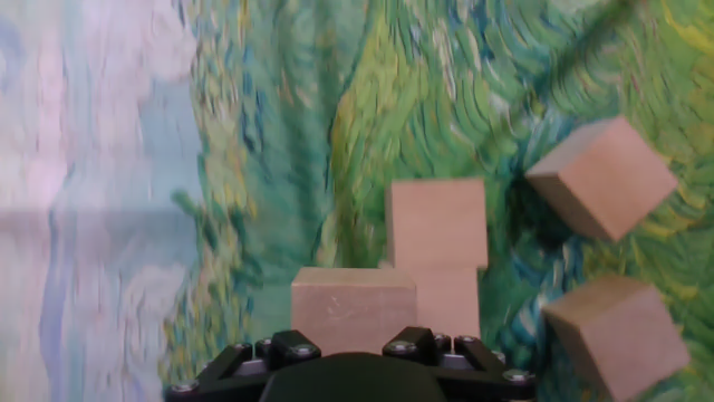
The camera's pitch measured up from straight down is 2 degrees.
